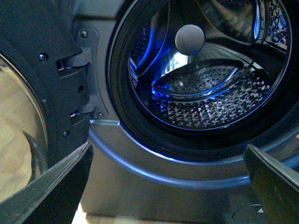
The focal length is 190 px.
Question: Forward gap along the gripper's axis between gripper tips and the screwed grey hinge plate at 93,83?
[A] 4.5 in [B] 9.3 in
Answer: B

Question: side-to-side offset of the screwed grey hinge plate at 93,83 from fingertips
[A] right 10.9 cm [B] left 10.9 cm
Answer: B

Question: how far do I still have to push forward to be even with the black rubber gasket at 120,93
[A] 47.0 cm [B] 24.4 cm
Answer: B

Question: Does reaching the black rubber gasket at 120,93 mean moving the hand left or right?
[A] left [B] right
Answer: A

